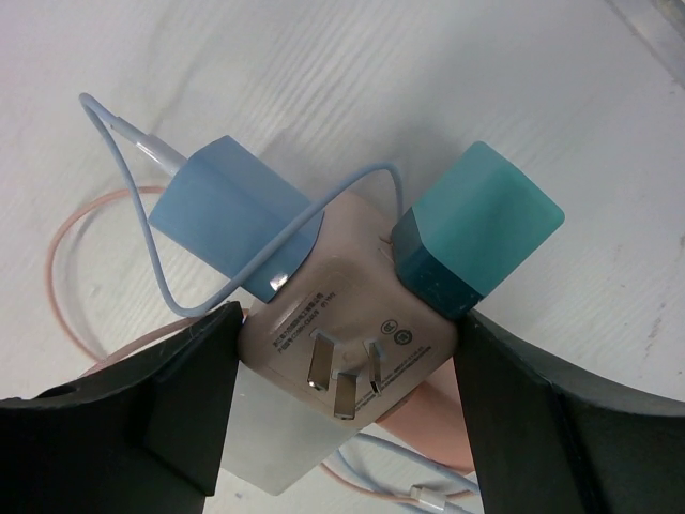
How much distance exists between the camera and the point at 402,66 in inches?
6.90

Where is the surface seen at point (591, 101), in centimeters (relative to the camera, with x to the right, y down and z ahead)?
(10.2, -6.9, 17.6)

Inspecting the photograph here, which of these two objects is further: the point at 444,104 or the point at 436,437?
the point at 444,104

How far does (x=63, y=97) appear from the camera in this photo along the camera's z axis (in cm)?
18.8

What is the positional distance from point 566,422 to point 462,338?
0.205 ft

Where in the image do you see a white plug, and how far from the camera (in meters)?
[273,434], 0.156 meters

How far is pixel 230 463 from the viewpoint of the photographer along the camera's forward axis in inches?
6.55

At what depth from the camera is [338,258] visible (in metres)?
0.121

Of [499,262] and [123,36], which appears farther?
[123,36]

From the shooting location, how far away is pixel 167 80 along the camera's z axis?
18.3 centimetres

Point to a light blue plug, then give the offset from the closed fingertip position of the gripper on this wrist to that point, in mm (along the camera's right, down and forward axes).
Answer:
(230, 214), offset (-33, -32, -30)

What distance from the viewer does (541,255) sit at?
0.651 ft

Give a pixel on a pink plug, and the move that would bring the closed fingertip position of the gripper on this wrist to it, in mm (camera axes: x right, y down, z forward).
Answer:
(450, 423), offset (37, 39, 0)

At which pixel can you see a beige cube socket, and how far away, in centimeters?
(359,316), 12.7 centimeters

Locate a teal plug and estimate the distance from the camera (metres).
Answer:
[478, 230], 0.117 metres

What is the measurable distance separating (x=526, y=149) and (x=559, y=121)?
1.7cm

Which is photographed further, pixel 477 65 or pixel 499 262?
pixel 477 65

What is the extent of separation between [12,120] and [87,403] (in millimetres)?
195

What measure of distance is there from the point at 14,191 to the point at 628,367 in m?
0.320

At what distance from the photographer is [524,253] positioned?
0.120 metres

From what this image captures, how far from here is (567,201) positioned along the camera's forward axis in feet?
0.623

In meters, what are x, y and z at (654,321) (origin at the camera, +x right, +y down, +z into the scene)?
(0.150, 0.029, 0.205)
